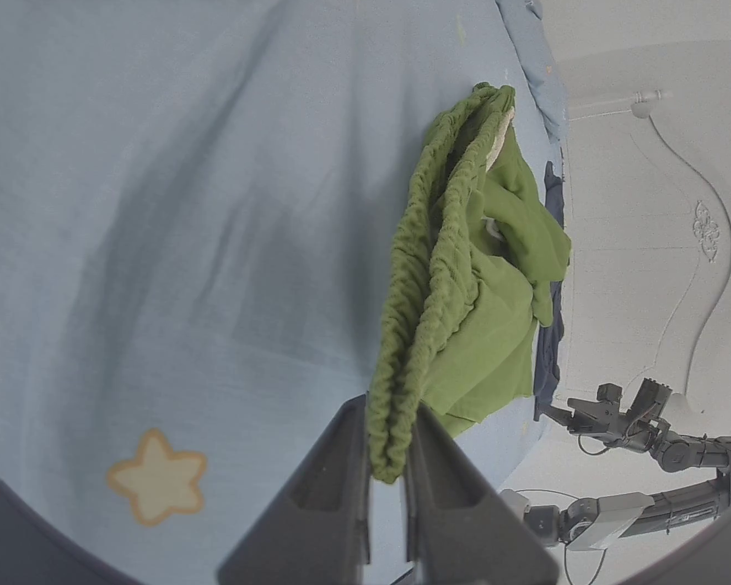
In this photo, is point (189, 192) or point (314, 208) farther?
point (314, 208)

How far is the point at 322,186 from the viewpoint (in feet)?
0.40

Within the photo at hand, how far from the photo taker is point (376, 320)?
15.5 centimetres

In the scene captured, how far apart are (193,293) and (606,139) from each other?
1.47 metres

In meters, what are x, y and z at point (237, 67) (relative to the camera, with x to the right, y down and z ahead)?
(-0.050, -0.083, 0.083)

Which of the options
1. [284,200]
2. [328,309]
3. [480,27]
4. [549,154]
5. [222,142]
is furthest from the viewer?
[549,154]

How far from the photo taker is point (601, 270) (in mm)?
815

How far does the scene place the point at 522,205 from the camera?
0.671 ft

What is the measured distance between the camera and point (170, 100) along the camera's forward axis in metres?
0.07

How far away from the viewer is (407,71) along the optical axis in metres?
0.16

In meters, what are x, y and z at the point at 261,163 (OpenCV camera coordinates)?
(-0.041, -0.048, 0.099)

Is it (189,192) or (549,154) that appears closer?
(189,192)

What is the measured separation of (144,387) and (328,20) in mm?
178

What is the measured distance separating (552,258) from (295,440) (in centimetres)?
26.3

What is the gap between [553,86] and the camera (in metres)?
0.57

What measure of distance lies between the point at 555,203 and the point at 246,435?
78.3 centimetres

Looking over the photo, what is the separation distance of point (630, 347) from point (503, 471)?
67.5 cm

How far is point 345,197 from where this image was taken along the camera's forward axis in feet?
0.43

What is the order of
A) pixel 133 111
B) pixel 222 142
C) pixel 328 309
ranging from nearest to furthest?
1. pixel 133 111
2. pixel 222 142
3. pixel 328 309

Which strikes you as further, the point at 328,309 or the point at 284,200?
the point at 328,309

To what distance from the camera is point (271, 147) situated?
10.1 cm

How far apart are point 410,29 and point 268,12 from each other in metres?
0.14

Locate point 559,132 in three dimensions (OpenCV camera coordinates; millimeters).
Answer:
(599, -479, 678)
